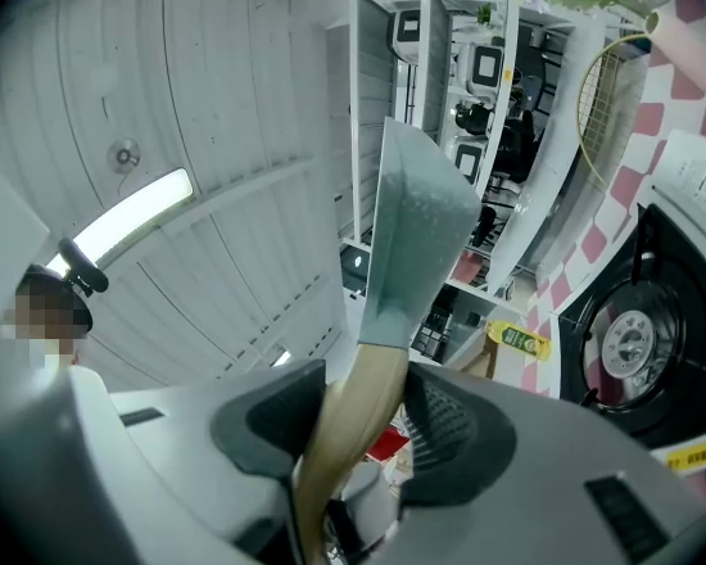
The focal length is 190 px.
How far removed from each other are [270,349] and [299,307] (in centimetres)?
82.3

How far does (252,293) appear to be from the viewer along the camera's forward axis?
2.256 m

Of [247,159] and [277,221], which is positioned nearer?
[247,159]

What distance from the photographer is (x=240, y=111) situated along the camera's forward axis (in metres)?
1.195

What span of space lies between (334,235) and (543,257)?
2578 mm

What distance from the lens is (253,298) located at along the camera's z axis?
90.86 inches

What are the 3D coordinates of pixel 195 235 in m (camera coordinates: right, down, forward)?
(-1.374, -0.384, 1.422)

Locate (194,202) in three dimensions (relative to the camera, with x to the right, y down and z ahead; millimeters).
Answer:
(-1276, -614, 1249)

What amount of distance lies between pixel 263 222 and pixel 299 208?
538 mm

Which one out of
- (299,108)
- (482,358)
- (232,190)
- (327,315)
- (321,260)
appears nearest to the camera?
(232,190)

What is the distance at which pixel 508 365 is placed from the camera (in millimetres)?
1588

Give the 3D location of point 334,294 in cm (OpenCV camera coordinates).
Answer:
(-36.9, 24.3, 383.7)

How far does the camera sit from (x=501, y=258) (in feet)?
4.110

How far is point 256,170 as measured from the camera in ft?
5.337

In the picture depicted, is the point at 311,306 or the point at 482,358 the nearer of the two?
the point at 482,358

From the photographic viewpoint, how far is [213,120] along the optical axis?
1.070 meters

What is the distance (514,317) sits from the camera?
171.6 centimetres

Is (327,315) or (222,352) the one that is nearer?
(222,352)

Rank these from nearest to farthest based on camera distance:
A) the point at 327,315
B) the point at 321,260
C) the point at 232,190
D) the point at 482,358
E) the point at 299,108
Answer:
the point at 232,190, the point at 299,108, the point at 482,358, the point at 321,260, the point at 327,315

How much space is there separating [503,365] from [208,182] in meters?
3.334

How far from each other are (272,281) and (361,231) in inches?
57.29

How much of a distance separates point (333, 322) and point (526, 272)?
13.023 feet

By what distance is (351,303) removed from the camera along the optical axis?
214.35 inches
